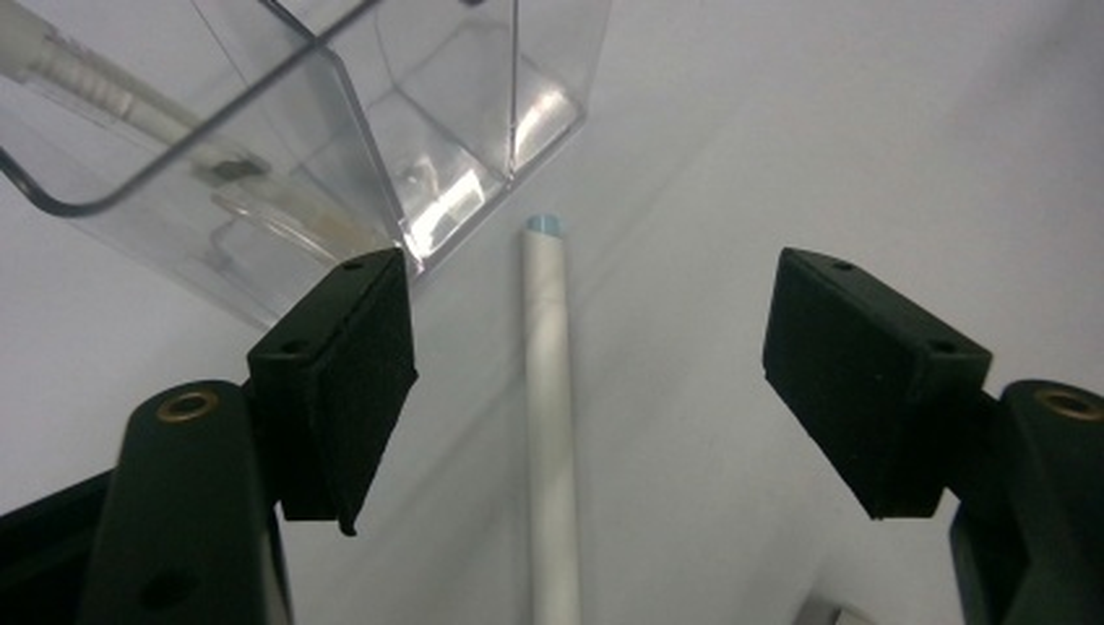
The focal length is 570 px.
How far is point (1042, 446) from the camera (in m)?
0.062
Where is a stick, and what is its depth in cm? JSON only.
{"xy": [553, 430], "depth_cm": 16.2}
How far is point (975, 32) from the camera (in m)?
0.224
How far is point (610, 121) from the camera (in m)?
0.203
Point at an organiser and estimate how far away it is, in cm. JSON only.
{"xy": [324, 144], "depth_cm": 10.0}
